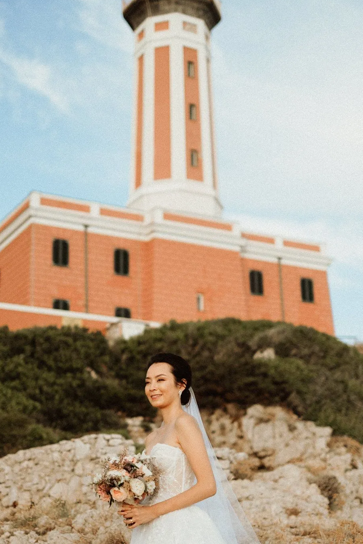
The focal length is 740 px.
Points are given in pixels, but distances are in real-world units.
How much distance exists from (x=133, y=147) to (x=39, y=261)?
7626mm

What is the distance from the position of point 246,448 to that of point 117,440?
11.2 feet

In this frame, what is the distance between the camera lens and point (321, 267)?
30.4 meters

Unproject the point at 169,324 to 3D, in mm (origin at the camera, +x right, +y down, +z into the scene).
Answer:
(-385, 1632, 22995)

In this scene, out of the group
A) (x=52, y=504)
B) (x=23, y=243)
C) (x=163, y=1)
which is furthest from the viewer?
(x=163, y=1)

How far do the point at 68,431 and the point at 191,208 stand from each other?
44.5ft

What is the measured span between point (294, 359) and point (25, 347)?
688cm

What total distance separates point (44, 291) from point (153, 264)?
13.3 feet

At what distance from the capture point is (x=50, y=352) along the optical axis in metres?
18.4

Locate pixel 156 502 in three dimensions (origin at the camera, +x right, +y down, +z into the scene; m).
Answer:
(-0.15, 1.35, 4.37)

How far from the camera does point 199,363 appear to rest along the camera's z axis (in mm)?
18690

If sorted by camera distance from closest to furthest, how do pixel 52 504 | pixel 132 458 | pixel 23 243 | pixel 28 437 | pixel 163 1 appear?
1. pixel 132 458
2. pixel 52 504
3. pixel 28 437
4. pixel 23 243
5. pixel 163 1

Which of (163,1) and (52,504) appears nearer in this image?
(52,504)

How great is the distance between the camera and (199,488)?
4.17 m

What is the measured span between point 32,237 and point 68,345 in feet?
22.1

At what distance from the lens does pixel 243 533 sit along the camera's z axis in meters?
5.61

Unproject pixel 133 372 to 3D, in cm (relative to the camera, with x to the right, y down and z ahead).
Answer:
(-123, 257, 1903)

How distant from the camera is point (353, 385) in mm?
18962

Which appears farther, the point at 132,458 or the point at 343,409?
the point at 343,409

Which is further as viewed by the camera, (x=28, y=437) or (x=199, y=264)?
(x=199, y=264)

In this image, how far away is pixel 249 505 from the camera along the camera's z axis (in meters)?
10.8

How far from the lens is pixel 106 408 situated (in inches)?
687

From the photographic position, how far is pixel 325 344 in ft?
70.0
